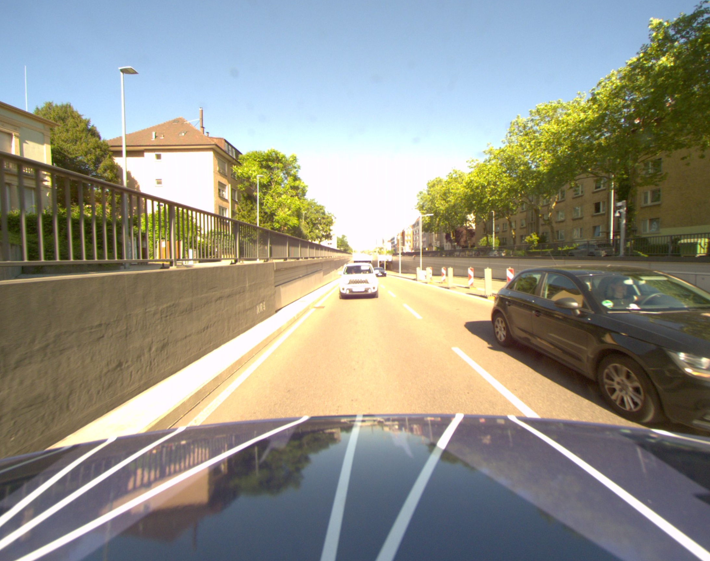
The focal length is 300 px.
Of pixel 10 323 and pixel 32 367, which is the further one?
pixel 32 367

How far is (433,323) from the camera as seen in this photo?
8.18 meters

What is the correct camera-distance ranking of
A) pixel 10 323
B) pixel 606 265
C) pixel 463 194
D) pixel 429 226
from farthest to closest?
pixel 429 226
pixel 463 194
pixel 606 265
pixel 10 323

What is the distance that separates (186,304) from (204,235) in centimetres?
163

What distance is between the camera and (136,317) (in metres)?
3.37

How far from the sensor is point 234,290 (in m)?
5.95

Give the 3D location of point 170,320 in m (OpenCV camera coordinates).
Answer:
(-2.43, 0.52, 3.96)

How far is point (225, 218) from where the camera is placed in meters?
35.4

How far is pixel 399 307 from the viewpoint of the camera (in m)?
11.4

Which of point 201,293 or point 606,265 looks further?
point 606,265

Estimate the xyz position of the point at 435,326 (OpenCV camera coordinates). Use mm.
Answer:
(2118, 1196, 7785)

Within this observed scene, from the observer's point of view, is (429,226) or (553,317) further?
(429,226)

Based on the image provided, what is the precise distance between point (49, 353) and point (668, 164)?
4019cm

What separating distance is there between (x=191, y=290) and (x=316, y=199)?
5940cm

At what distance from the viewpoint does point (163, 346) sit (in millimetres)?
3823

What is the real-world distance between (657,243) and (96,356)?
39413mm

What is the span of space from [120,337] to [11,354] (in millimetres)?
979

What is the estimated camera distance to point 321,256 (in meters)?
21.7

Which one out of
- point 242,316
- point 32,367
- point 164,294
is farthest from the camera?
point 242,316

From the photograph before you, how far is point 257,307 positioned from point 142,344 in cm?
378

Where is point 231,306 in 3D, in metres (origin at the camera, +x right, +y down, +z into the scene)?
(-2.38, 0.49, 5.76)

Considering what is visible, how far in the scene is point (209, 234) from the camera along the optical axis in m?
5.58

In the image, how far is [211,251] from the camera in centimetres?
575
